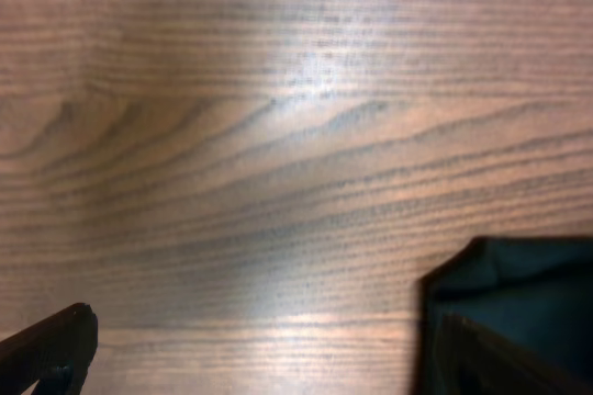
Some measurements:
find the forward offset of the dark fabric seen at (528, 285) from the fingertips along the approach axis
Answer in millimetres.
91

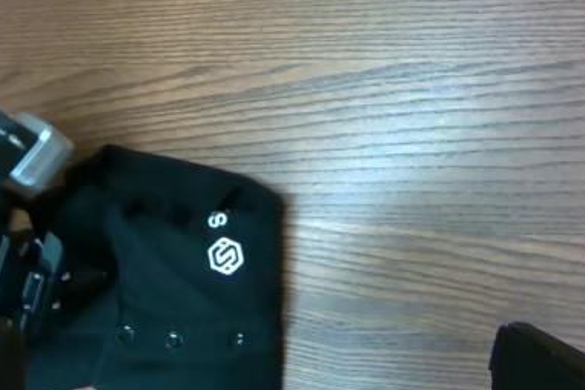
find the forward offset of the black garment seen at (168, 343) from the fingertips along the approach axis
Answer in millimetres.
213

